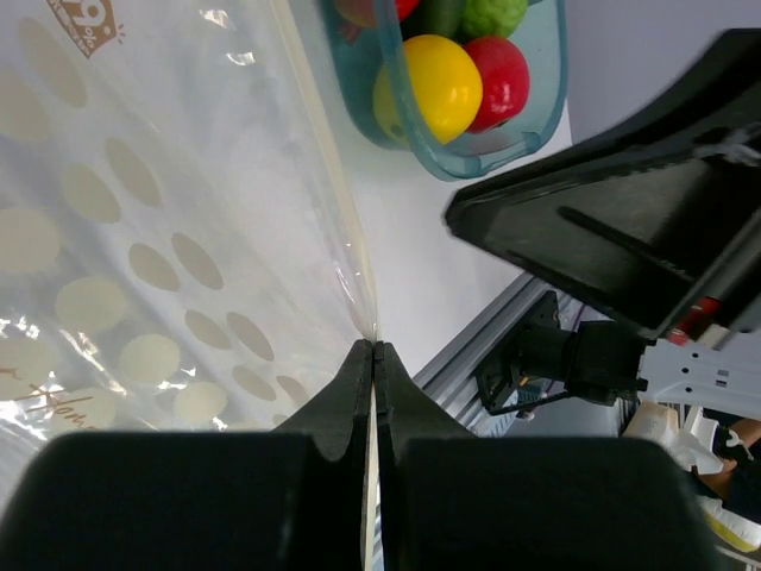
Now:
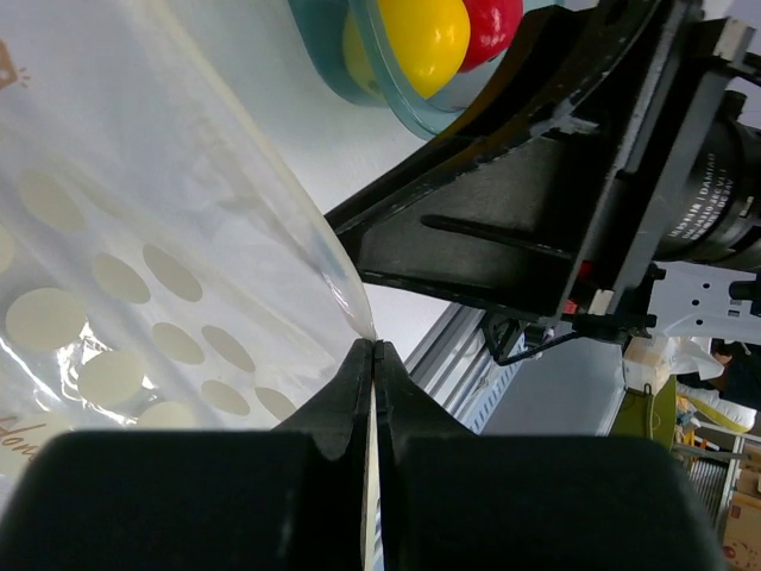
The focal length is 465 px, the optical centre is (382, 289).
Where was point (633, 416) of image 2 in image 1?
hidden
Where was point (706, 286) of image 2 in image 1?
[695, 355]
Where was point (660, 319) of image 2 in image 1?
[651, 384]
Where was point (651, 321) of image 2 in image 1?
[642, 385]
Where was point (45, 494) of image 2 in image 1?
on the gripper
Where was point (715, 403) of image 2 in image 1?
[718, 514]
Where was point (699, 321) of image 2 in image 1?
[689, 389]
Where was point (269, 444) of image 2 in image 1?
on the gripper
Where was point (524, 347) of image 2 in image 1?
[518, 402]
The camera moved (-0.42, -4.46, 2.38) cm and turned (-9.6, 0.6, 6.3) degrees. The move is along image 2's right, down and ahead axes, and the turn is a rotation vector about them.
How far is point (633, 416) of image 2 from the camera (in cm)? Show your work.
Same point in image 1: hidden, so can't triangulate
Depth by eye: about 108.6 cm
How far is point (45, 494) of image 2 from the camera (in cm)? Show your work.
Same point in image 1: it moves with the camera, so can't triangulate
Depth by eye: about 3.1 cm
